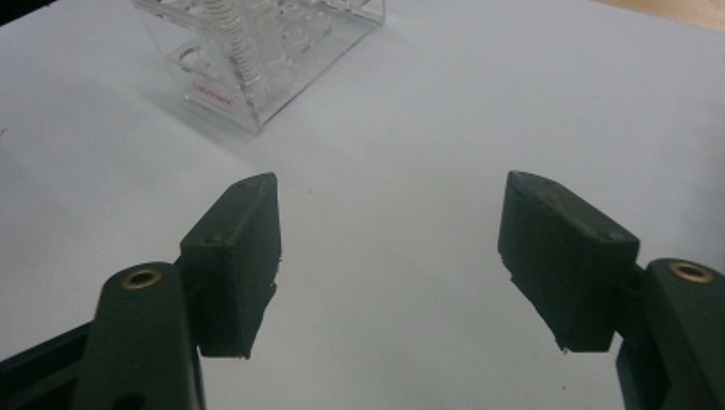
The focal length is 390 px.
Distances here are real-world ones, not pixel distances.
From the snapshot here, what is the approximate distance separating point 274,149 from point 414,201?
96 millimetres

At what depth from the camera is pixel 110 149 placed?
0.849 feet

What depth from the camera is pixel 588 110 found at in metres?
0.251

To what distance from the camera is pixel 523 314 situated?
178 mm

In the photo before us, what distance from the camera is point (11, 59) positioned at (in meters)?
0.329

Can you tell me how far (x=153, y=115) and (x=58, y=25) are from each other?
0.186 m

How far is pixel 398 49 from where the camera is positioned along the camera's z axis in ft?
0.988

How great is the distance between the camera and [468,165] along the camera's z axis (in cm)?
23.0

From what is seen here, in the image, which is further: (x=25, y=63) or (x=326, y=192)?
(x=25, y=63)

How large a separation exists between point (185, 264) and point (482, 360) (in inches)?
5.52

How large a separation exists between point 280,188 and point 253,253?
0.152m

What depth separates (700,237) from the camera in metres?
0.194

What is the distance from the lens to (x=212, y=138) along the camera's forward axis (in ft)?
0.845

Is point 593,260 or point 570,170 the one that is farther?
point 570,170

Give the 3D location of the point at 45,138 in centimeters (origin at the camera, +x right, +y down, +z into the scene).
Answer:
(-22.1, -4.6, 26.9)

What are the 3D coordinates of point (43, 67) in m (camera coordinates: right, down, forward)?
(-0.264, -0.114, 0.320)

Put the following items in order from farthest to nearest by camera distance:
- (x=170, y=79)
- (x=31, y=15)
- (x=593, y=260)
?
1. (x=31, y=15)
2. (x=170, y=79)
3. (x=593, y=260)
